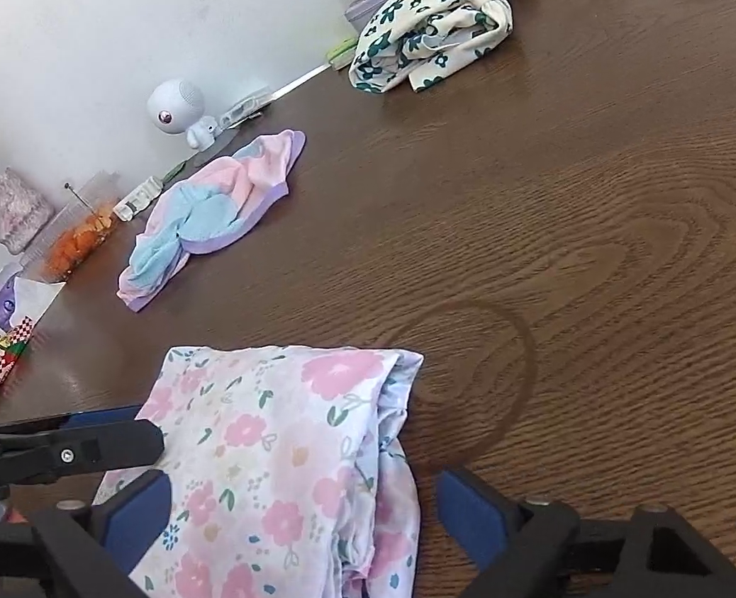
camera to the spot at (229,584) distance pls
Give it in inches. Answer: approximately 5.1 in
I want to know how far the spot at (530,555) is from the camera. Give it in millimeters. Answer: approximately 73 mm
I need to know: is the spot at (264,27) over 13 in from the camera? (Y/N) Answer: Y
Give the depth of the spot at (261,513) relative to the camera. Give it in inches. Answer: approximately 5.4 in
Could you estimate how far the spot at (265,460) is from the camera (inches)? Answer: approximately 5.8 in
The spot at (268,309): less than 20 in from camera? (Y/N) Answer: Y
